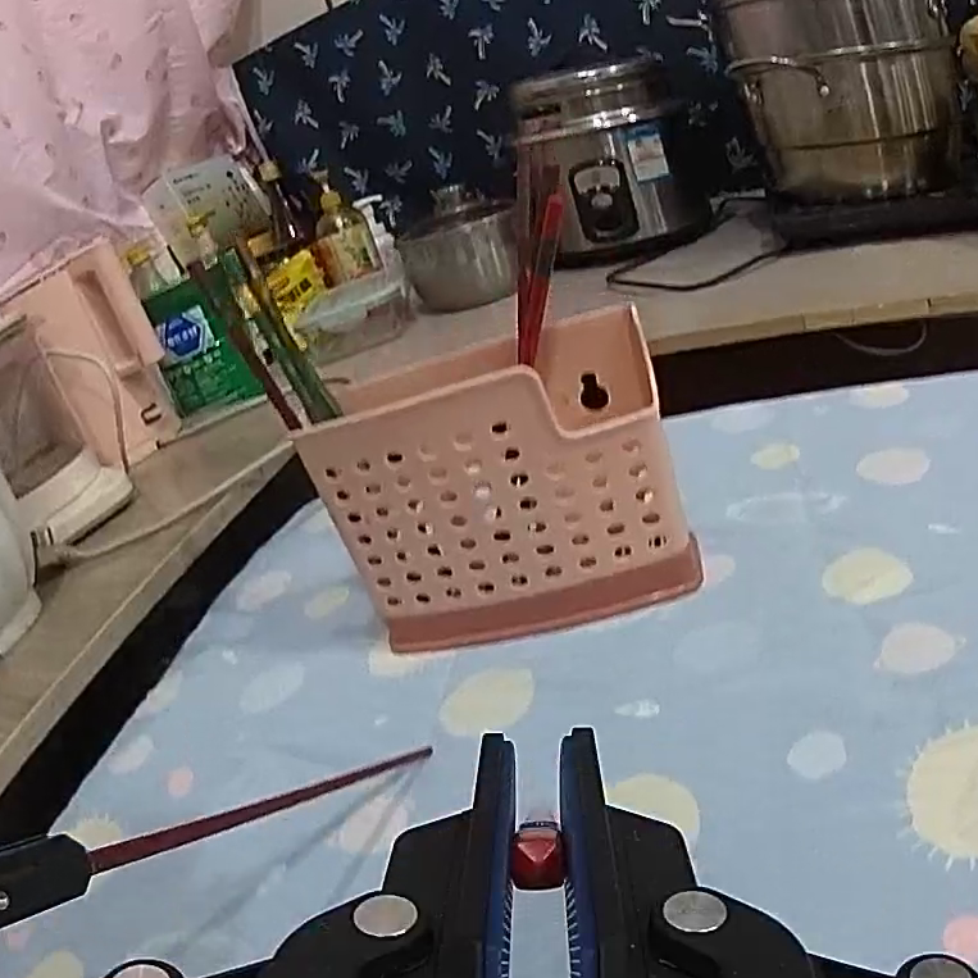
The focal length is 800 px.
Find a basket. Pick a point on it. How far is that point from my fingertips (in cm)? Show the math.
Where the fingertips would meet: pixel (545, 783), depth ≈ 12.9 cm
Basket: pixel (494, 497), depth ≈ 39.7 cm
Forward = object depth − fingertip depth = 39.7 − 12.9 = 26.8 cm
Right of the fingertips ≈ -2.4 cm
Down from the fingertips ≈ -7.0 cm
Distance = √(forward² + right² + down²) = √(26.8² + (-2.4)² + (-7.0)²) = 27.8 cm
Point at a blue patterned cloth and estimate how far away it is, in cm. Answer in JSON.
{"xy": [387, 92], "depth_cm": 114.5}
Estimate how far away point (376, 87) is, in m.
1.141
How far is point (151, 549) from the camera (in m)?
0.563
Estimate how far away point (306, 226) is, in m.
1.148
